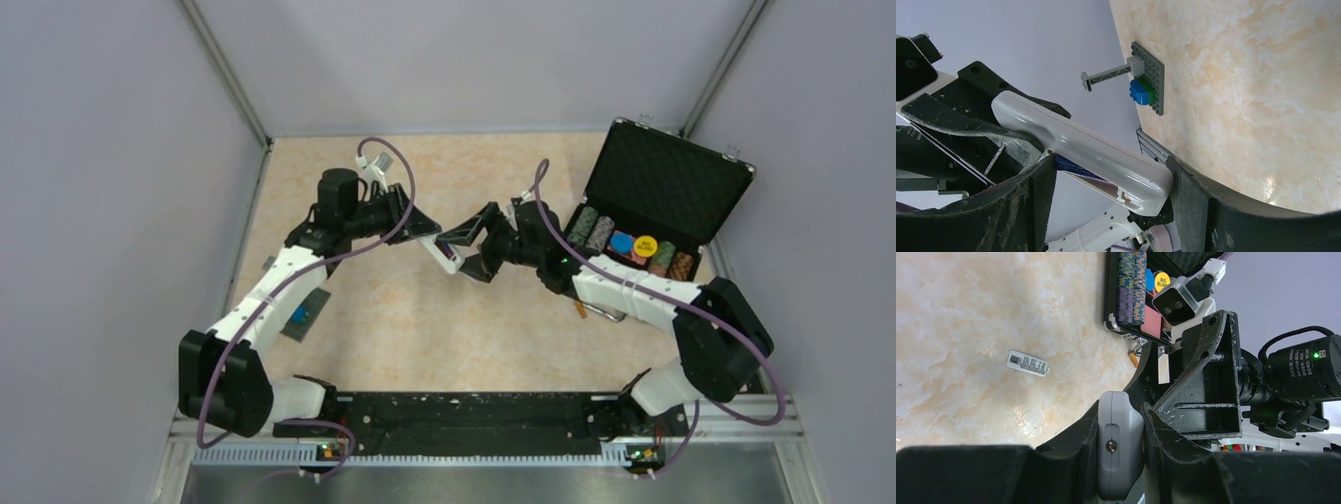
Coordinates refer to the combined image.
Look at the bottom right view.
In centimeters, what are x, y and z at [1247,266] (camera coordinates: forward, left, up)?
(62.7, -35.1, 31.2)

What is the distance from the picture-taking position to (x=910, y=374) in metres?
0.227

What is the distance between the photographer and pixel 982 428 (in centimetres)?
27.8

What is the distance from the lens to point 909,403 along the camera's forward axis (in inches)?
8.92

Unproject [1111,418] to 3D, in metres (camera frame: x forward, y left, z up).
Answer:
(0.097, 0.004, -0.017)

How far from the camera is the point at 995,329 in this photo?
0.291 metres

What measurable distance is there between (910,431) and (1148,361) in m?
0.255

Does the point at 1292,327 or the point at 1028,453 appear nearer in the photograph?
the point at 1028,453

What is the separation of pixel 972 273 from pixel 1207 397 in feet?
0.986

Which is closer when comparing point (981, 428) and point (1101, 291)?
point (981, 428)

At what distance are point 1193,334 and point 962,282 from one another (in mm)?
268

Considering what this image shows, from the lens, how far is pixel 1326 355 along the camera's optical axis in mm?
186

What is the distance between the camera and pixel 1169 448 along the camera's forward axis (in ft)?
0.249

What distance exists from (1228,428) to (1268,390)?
9.7 centimetres

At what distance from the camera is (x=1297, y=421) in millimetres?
250

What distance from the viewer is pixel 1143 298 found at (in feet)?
1.562

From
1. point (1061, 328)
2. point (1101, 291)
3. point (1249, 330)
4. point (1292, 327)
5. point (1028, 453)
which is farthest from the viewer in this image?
point (1249, 330)
